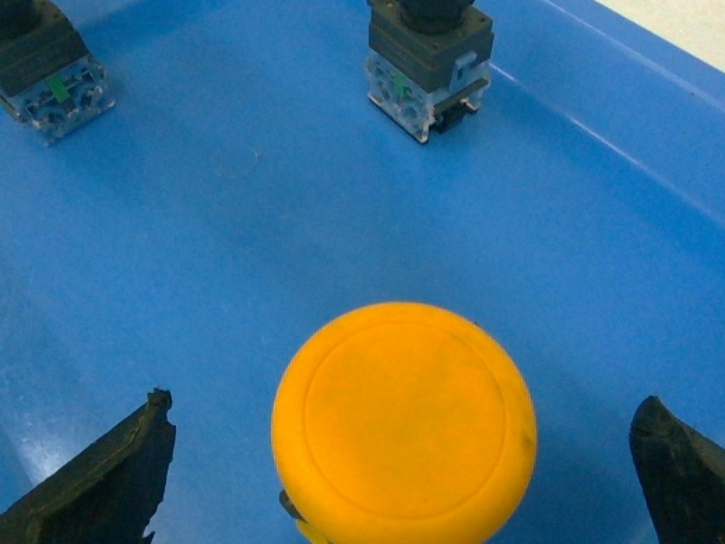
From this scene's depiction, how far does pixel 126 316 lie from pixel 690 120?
0.613ft

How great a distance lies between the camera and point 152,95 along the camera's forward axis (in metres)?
0.222

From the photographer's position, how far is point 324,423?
0.255 ft

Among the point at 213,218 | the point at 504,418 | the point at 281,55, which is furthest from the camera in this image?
the point at 281,55

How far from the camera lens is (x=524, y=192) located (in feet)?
0.629

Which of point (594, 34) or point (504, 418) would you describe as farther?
point (594, 34)

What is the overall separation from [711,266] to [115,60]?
235mm

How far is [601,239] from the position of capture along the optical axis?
7.14 inches

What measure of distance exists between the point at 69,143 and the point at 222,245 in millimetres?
80

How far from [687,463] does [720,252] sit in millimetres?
117

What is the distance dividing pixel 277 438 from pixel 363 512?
17mm

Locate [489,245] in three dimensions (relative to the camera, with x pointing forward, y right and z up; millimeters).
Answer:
(181, 41, 8)

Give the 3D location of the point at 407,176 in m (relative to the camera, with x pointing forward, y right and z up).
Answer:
(0.197, 0.015, 0.033)

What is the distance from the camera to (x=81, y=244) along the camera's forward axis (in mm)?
184

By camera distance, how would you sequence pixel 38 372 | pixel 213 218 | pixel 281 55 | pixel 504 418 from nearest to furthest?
pixel 504 418, pixel 38 372, pixel 213 218, pixel 281 55

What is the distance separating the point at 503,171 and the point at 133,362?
0.136 meters

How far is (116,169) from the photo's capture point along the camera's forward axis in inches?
7.91

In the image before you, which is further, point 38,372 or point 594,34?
point 594,34

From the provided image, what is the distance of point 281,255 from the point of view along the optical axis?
0.180 metres

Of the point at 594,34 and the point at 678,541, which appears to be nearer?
the point at 678,541

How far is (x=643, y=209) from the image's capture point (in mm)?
187

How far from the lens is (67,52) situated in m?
0.191

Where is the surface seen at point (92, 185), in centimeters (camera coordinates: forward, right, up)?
(19.7, -9.6, 3.1)
